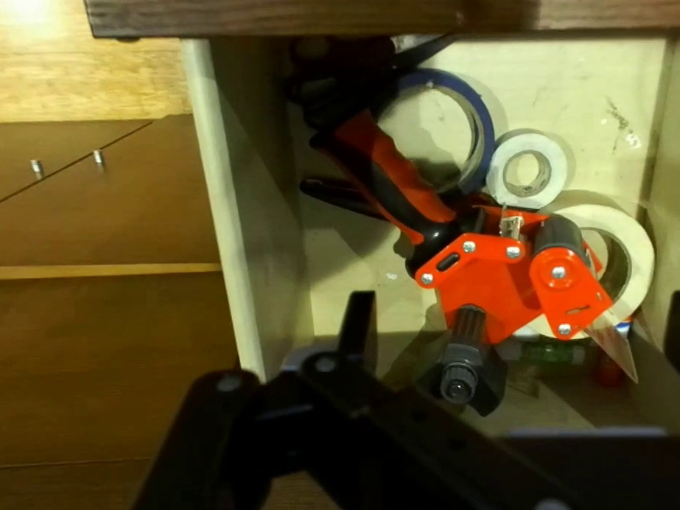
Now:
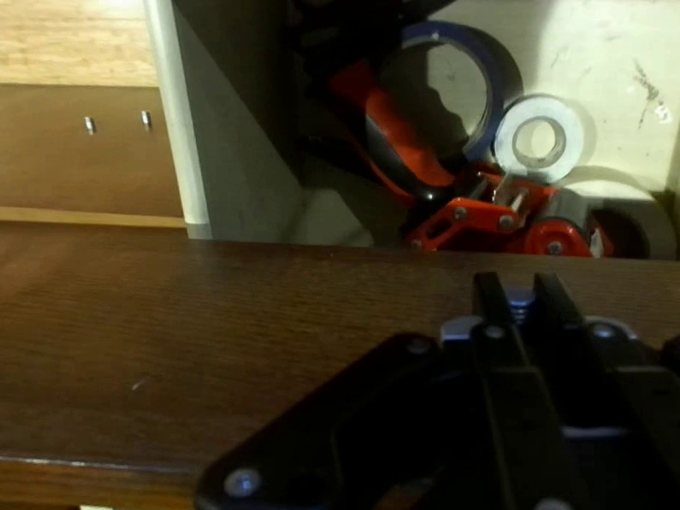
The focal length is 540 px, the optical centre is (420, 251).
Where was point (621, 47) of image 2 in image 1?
[594, 84]
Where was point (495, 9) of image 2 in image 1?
[478, 55]
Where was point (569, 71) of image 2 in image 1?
[549, 107]
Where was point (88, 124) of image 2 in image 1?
[36, 168]
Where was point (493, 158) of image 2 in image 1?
[485, 189]
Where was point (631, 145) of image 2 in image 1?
[606, 170]
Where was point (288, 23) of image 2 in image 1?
[284, 75]
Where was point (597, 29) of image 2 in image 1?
[572, 69]
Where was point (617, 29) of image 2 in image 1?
[590, 68]
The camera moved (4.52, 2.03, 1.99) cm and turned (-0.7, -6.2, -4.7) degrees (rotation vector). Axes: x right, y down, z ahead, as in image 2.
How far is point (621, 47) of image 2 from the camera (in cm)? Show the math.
Match in image 1: (594, 84)
Lens distortion: small
Without the rotation = (594, 84) rotated by (0.7, 6.2, 4.7) degrees = (676, 87)
Shift in x = 676 - 621 = 55 px
Pixels from centre = 676 - 420 = 256 px
Depth = (focal length × move right - pixels from centre × move ahead) / shift = (540 × 4.52 - 256 × 1.99) / 55 = (2440.8 - 509.44) / 55 = 1931.36 / 55 = 35.1 cm
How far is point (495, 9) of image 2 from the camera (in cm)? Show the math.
Match in image 1: (478, 55)
Lens distortion: small
Without the rotation = (478, 55) rotated by (0.7, 6.2, 4.7) degrees = (555, 52)
Shift in x = 555 - 495 = 60 px
Pixels from centre = 555 - 420 = 135 px
Depth = (focal length × move right - pixels from centre × move ahead) / shift = (540 × 4.52 - 135 × 1.99) / 60 = (2440.8 - 268.65) / 60 = 2172.15 / 60 = 36.2 cm
